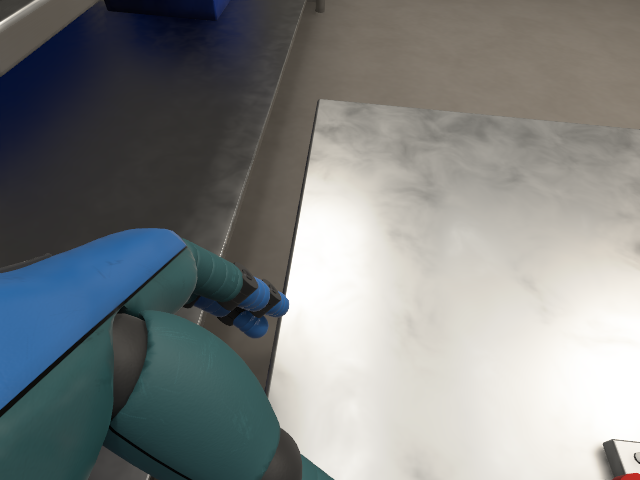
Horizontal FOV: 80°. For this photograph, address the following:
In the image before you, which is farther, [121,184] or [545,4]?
[545,4]

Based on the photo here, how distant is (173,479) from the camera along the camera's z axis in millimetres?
80

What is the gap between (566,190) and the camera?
477mm

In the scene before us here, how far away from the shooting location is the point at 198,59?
4.360 feet

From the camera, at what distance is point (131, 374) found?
74 millimetres

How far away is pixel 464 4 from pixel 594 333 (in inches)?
141.37

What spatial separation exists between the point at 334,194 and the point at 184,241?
12.72 inches

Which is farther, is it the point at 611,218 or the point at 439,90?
the point at 439,90

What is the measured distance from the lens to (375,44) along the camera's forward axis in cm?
258.4

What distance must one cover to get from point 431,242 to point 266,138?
156.3 cm

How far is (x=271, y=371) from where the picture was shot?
31.3 cm

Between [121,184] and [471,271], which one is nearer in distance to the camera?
[471,271]

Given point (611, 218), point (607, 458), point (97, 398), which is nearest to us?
point (97, 398)

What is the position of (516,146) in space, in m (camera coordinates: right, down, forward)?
(0.272, -0.130, 0.533)

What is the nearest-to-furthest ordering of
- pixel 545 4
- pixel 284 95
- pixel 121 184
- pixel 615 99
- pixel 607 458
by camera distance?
1. pixel 607 458
2. pixel 121 184
3. pixel 284 95
4. pixel 615 99
5. pixel 545 4

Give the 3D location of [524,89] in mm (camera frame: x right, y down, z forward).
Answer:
(1217, -896, 2287)

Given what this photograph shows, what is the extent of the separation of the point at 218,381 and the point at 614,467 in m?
0.332

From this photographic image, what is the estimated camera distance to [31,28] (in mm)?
259

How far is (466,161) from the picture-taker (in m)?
0.505

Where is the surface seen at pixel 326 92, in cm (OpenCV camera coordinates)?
(3.6, -82.5, 215.0)

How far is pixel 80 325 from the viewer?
0.219ft

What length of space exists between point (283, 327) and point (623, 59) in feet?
11.085

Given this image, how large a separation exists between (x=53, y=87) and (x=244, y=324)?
133.5 centimetres
